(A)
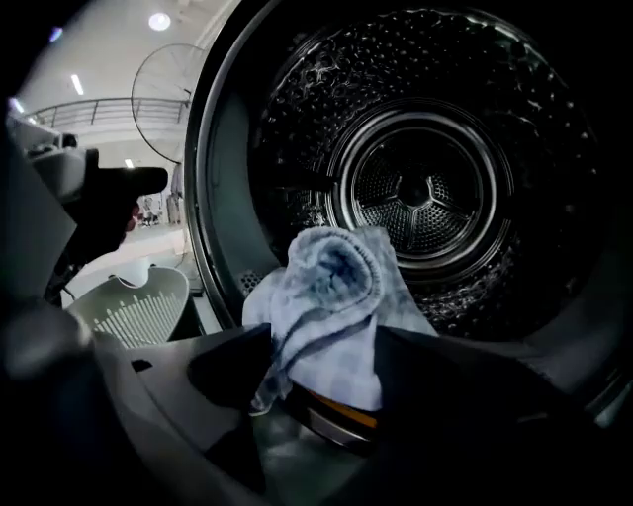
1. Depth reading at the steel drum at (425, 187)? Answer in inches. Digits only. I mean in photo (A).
14.8
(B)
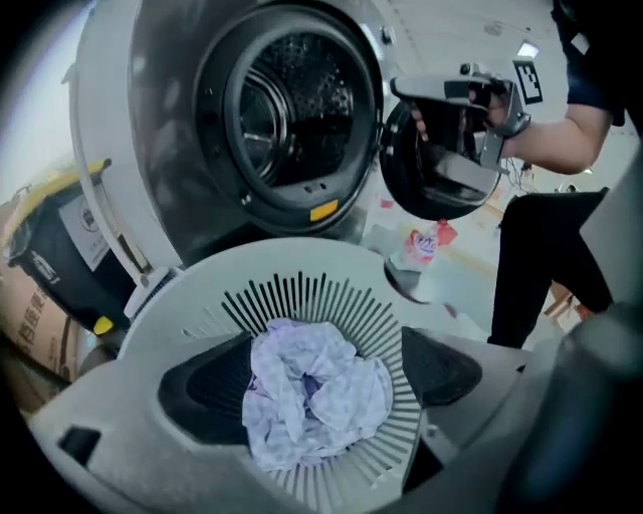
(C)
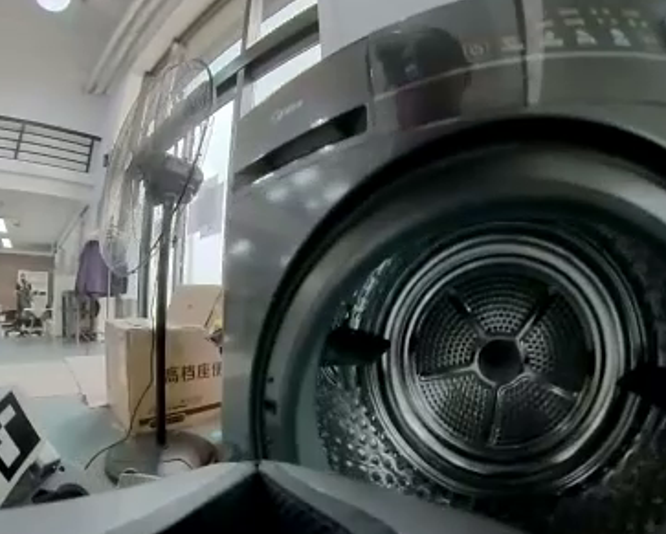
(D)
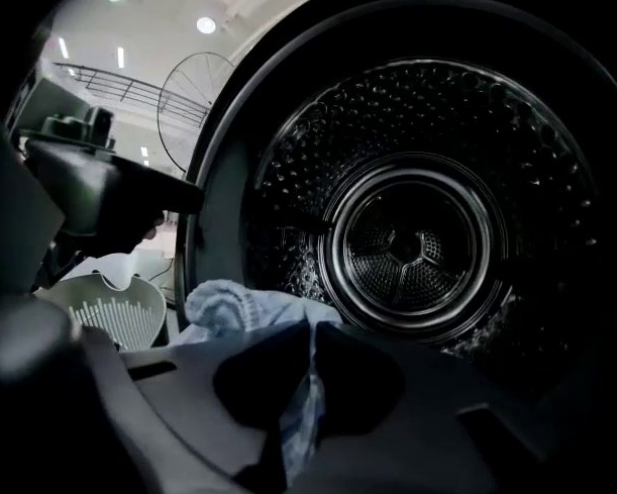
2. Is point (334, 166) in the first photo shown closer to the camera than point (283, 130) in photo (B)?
yep
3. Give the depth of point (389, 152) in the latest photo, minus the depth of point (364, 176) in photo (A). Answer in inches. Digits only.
-3.3
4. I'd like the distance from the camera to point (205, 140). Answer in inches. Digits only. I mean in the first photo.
4.6
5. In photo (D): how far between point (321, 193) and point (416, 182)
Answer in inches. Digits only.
12.2
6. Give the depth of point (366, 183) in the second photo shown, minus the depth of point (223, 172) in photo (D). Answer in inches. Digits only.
11.7
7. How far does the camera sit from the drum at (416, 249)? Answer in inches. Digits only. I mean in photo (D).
15.7
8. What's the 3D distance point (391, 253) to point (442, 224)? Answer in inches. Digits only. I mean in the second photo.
10.8
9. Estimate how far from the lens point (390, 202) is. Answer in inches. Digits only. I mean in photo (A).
17.7
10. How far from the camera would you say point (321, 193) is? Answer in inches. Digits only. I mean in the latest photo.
19.1
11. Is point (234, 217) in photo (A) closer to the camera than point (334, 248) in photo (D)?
yep
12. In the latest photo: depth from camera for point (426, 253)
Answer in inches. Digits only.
15.0
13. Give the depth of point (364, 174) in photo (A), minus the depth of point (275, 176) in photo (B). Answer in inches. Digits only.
-7.2
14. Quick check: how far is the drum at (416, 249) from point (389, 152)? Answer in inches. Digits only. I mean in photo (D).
12.4
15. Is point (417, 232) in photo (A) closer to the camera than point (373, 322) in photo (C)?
yep
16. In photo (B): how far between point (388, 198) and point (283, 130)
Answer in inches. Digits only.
26.7
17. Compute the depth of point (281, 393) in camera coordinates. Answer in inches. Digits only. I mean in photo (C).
10.5
